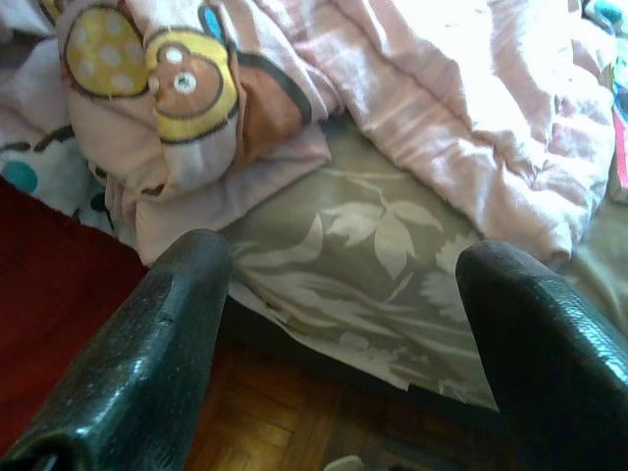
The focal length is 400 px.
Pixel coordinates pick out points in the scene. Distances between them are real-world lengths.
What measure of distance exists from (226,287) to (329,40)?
0.824 feet

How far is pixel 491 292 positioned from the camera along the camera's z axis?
0.277ft

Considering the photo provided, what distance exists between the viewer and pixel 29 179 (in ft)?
0.990

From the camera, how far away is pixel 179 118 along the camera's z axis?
23.7 cm

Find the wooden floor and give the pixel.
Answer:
[285, 432]

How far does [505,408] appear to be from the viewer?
8.0 centimetres

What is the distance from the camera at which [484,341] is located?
8.9 centimetres

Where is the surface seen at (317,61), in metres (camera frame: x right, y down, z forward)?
(0.002, -0.126, 0.284)

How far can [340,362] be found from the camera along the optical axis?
496 millimetres

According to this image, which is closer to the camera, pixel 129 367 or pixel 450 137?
pixel 129 367

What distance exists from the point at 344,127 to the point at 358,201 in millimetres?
60

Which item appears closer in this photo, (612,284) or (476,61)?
(612,284)

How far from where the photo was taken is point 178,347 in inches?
2.50

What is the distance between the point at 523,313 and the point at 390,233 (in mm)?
224

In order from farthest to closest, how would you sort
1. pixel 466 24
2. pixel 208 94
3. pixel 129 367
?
pixel 466 24
pixel 208 94
pixel 129 367

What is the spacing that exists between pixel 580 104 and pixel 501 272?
0.977 feet

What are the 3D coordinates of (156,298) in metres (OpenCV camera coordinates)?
(-0.027, 0.011, 0.066)

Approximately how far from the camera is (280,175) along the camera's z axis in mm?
300
